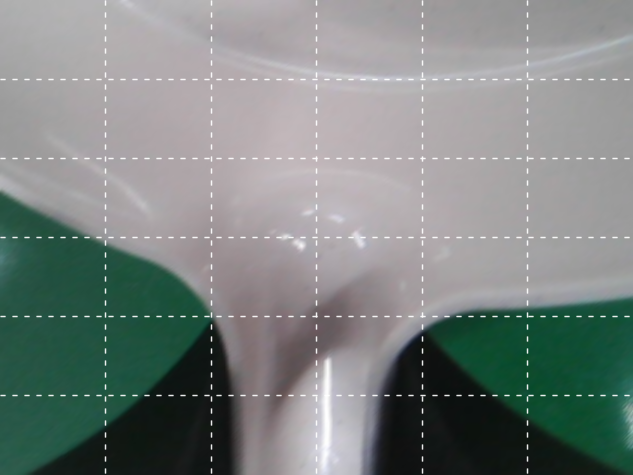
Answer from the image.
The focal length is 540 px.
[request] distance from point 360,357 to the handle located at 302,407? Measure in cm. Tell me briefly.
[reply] My estimate is 1.5 centimetres.
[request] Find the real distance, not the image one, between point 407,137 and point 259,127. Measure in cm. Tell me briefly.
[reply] Just about 3.4 centimetres.
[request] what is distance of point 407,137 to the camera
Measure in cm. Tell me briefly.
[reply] It's 11.9 centimetres away.
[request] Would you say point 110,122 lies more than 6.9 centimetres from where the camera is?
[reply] yep
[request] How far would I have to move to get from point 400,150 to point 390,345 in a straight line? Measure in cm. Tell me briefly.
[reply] Close to 4.2 centimetres.
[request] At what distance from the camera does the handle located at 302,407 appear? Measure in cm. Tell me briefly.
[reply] About 10.7 centimetres from the camera.
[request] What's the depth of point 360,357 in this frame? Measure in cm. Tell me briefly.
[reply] 10.3 centimetres, roughly.
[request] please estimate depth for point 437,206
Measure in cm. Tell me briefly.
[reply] Its depth is about 11.4 centimetres.
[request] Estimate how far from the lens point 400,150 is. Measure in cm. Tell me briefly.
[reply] Looks like 11.9 centimetres.
